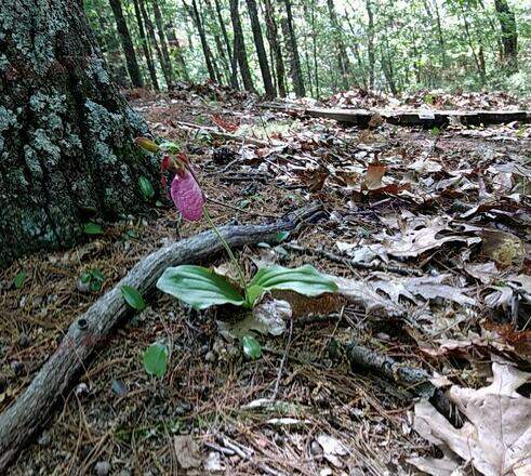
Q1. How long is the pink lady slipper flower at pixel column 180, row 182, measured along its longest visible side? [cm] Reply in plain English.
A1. About 11.1 cm.

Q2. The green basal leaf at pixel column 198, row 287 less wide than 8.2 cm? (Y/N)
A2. Y

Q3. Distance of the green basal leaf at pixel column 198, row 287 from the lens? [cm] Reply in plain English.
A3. Roughly 70.6 cm from the viewpoint.

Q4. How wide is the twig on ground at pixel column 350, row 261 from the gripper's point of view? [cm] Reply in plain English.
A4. The twig on ground at pixel column 350, row 261: about 0.9 cm.

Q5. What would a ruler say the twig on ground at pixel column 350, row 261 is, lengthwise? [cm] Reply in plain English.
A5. Around 19.8 cm long.

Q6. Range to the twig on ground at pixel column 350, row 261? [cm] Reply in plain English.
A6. Maybe 86.1 cm.

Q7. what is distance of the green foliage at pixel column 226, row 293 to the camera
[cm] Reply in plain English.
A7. It's roughly 72.3 cm from the lens.

